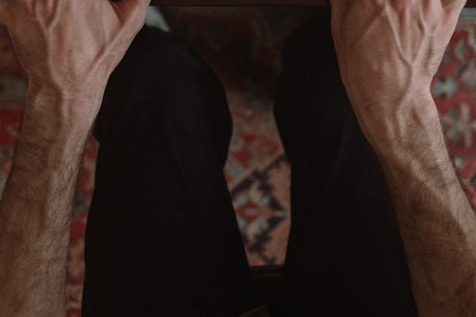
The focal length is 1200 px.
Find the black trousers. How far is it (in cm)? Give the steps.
Pixel: (199, 232)
Opposite edges: (96, 180), (405, 268)
Size in pixels = √((405 - 96)² + (268 - 180)²) = 321 px
True size ≈ 30.2 cm
Distance = focal length × true size / size in pixels = 1200 × 30.2 / 321 = 112.9 cm
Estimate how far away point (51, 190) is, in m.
1.02
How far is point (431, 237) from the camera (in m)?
1.00
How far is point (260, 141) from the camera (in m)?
1.38
